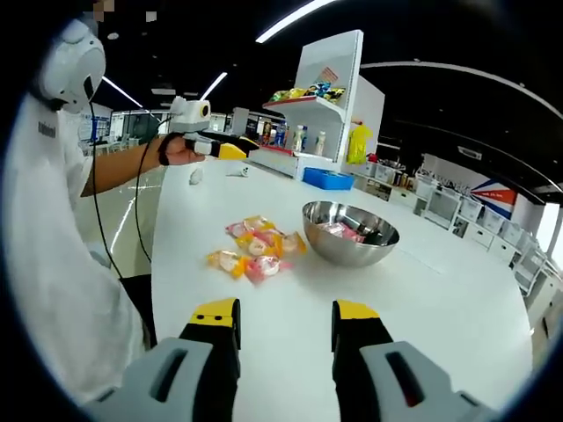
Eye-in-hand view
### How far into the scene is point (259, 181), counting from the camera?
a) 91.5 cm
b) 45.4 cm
a) 91.5 cm

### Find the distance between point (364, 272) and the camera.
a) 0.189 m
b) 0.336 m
b) 0.336 m

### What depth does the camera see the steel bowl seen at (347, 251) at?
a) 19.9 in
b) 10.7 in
b) 10.7 in

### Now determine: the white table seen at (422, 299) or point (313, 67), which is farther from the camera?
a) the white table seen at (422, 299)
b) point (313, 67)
b) point (313, 67)

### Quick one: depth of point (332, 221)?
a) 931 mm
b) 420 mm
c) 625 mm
b) 420 mm

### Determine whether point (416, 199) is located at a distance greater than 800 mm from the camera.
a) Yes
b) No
a) Yes

